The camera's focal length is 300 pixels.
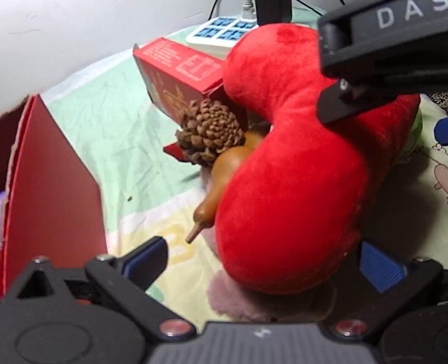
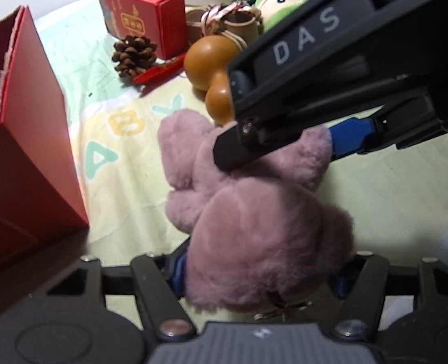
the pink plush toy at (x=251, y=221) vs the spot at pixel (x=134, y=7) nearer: the pink plush toy at (x=251, y=221)
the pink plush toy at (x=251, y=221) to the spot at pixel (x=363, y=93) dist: 3 inches
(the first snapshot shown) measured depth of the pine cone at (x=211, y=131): 8 inches
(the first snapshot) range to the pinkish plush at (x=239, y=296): 6 inches
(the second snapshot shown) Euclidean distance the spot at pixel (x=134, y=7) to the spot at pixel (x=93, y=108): 5 inches
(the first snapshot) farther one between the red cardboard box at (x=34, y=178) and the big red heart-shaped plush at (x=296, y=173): the red cardboard box
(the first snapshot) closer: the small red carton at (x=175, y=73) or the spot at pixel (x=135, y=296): the spot at pixel (x=135, y=296)
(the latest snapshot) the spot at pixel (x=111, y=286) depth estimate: 4 inches
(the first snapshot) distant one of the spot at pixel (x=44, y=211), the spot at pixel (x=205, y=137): the spot at pixel (x=205, y=137)
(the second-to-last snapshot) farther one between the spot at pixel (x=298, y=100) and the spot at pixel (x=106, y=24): the spot at pixel (x=106, y=24)
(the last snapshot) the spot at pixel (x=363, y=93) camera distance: 3 inches
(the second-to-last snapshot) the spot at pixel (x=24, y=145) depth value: 7 inches
